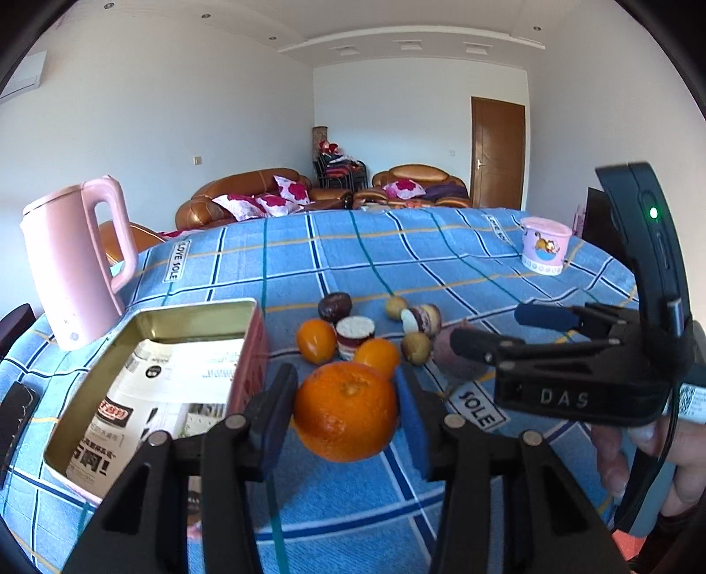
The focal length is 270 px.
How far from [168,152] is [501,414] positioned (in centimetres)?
284.5

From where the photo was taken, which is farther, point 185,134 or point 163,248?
point 185,134

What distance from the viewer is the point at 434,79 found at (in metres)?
2.96

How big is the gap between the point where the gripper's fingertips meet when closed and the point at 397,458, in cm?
7.5

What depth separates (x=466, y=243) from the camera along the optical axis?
0.45m

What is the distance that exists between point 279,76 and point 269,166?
1514 millimetres

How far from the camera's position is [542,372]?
0.279ft

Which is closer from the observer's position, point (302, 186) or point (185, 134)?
point (185, 134)

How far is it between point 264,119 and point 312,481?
3.86 m

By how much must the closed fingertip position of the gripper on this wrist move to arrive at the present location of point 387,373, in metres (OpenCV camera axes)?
(0.032, 0.019, 0.065)

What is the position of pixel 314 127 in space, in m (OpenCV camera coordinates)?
(-0.521, -2.994, 3.913)

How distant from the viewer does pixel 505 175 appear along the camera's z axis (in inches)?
132.02

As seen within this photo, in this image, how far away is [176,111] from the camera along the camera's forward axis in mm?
1723

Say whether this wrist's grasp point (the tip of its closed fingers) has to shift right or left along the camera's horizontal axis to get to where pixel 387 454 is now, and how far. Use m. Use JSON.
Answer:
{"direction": "right", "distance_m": 0.027}

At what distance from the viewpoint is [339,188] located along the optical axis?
3571mm

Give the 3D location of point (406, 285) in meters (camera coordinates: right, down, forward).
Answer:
(0.080, -0.021, 0.348)

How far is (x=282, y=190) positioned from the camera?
2.86 meters

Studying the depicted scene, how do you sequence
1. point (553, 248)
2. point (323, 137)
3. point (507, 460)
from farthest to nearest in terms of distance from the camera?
point (323, 137), point (553, 248), point (507, 460)

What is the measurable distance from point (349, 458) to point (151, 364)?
0.770 feet

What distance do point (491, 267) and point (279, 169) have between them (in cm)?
335.2

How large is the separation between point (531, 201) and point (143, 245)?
466.2 cm

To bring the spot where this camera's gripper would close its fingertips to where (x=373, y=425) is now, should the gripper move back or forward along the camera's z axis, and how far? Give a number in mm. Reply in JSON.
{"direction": "back", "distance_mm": 35}

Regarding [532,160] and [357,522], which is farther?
[532,160]

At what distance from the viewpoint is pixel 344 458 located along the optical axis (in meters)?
0.10

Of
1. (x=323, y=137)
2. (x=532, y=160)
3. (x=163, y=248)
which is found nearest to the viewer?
(x=163, y=248)

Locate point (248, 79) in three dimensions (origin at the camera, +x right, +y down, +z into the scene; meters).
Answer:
(-1.214, -2.782, 2.353)

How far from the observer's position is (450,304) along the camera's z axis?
304 mm
